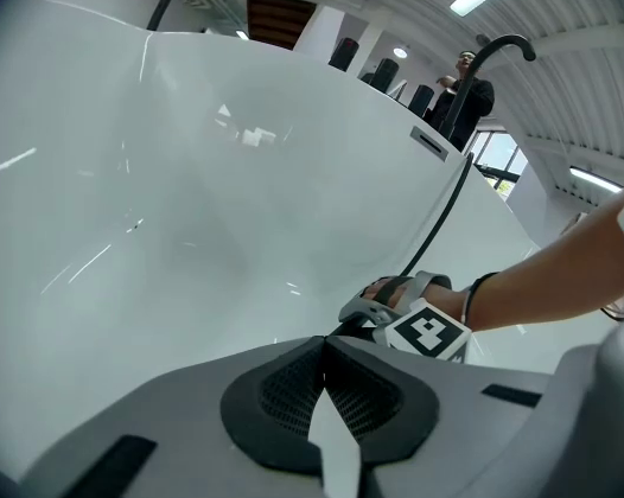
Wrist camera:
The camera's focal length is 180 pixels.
Between the spot at [352, 164] and the spot at [405, 227], the one closer to the camera is the spot at [352, 164].
Looking through the camera, the hose located at [447, 208] is about 36.5 cm away.
The spot at [352, 164] and the spot at [398, 228] are 17.2 cm apart.
The vector from the spot at [409, 176] to the hose located at [447, 208] has a length of 13.8 cm.
The spot at [409, 176] has a depth from the camera of 33.6 cm.
The estimated depth of the spot at [192, 293] from the camera is 36.4 cm.
